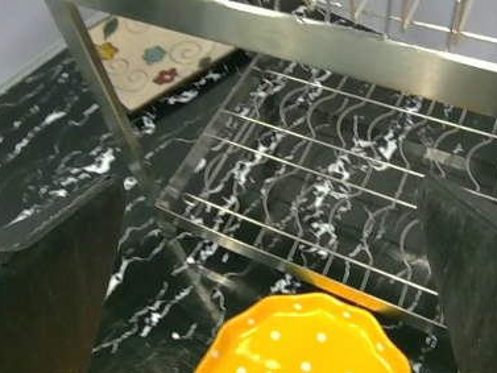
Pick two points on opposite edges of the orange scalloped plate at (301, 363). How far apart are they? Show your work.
Real span ≈ 18.7 cm
Opposite edges: (201, 362), (408, 362)
Span in the image = 408 - 201 = 207 px
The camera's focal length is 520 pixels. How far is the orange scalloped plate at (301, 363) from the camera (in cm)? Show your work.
Distance from the camera = focal length * real span / span in the image = 520 * 18.7 / 207 = 47.0 cm
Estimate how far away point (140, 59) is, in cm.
77.9
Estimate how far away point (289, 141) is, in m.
0.672
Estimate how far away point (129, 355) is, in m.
0.517
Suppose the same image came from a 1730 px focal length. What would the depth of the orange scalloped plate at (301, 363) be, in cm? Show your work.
Distance from the camera = focal length * real span / span in the image = 1730 * 18.7 / 207 = 156.3 cm
